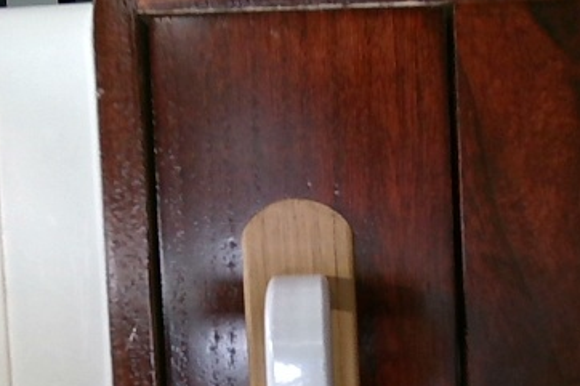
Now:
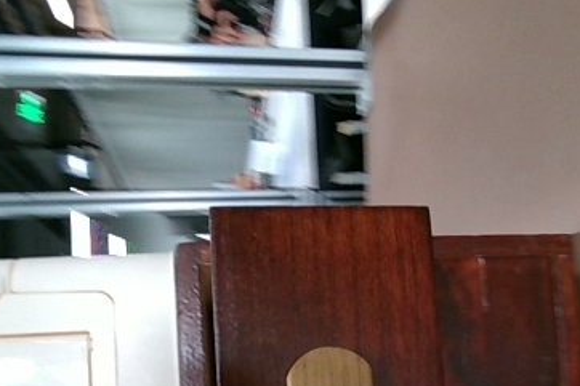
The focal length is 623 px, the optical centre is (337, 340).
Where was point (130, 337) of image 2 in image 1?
[20, 145]
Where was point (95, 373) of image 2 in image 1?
out of view
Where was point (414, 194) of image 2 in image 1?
hidden
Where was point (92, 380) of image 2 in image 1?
out of view
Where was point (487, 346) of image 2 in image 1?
out of view
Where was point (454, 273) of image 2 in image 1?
out of view
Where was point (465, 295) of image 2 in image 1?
out of view
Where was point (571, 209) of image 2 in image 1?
out of view
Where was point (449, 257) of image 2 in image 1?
out of view
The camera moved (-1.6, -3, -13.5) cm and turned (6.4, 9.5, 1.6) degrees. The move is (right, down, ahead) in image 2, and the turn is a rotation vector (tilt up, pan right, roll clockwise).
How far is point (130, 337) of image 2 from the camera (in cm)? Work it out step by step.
Match in image 1: (20, 145)
Lens distortion: small
With the camera's turn undone = (20, 145) rotated by (-6.4, -9.5, -1.6) degrees = (-116, 214)
Disparity in x = -116 - 130 = -246 px
Pixels from centre = -116 - 337 = -453 px
Depth = (focal length · move right - pixels from centre · move ahead) / disparity = (623 · (-1.6) - (-453) · (-13.5)) / (-246) = (-996.8 - 6115.5) / (-246) = -7112.3 / (-246) = 28.9 cm
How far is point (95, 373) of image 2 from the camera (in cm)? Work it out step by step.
Match in image 1: out of view, so can't triangulate
Depth by eye ≈ 28.6 cm
